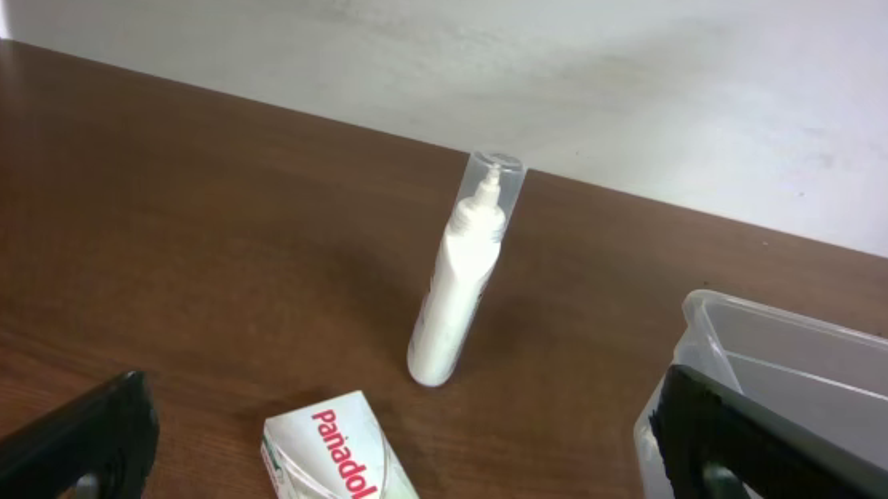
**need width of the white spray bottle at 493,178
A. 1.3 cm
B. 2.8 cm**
B.

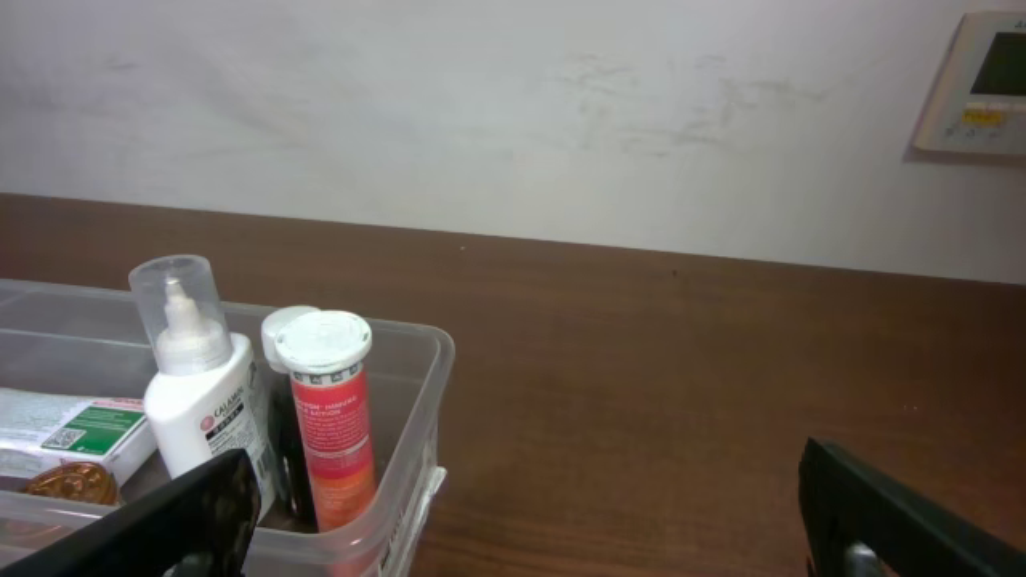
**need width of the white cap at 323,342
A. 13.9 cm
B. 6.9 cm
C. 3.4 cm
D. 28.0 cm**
C.

